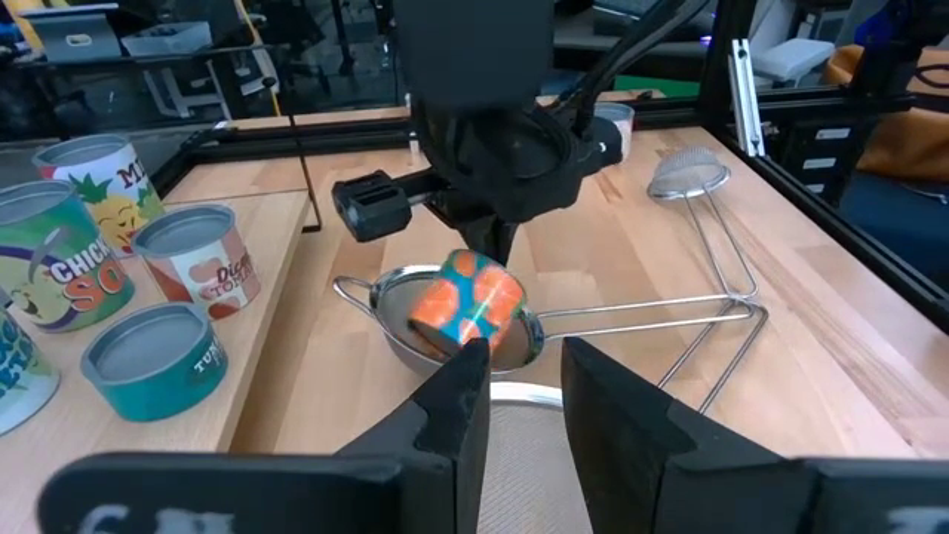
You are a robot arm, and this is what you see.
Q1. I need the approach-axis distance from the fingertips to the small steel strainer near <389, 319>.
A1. 174 mm from the fingertips.

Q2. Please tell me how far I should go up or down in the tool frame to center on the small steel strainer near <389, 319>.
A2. You'd move 74 mm down.

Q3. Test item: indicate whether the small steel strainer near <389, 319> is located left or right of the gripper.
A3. Hmm, left.

